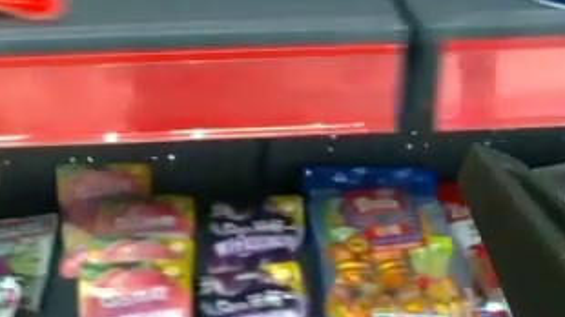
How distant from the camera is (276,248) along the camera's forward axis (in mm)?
666

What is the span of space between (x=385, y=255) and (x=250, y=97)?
1.411ft

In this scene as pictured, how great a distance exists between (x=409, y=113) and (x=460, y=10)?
0.053 meters

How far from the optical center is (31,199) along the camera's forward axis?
685 millimetres

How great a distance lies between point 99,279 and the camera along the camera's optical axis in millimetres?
584

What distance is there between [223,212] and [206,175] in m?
0.049

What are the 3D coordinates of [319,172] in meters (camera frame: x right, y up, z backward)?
(0.041, -0.019, -0.729)

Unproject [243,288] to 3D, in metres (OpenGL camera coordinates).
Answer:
(-0.042, -0.139, -0.630)

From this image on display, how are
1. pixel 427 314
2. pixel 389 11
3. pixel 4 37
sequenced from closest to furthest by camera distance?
pixel 4 37 < pixel 389 11 < pixel 427 314

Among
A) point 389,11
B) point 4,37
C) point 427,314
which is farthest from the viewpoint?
point 427,314

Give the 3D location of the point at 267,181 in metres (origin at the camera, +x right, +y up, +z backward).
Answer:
(-0.021, -0.030, -0.731)

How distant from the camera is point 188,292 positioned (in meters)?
0.593

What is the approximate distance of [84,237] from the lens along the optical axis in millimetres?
651

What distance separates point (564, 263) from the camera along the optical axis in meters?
0.100

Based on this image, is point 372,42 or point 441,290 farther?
point 441,290

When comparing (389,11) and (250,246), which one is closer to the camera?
(389,11)

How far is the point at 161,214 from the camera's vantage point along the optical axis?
26.81 inches

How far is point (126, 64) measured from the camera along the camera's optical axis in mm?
254

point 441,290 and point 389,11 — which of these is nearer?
point 389,11

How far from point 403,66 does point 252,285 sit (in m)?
0.402

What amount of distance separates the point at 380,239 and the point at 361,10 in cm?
42.0

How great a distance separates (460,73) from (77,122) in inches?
6.69

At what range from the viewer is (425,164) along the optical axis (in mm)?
777
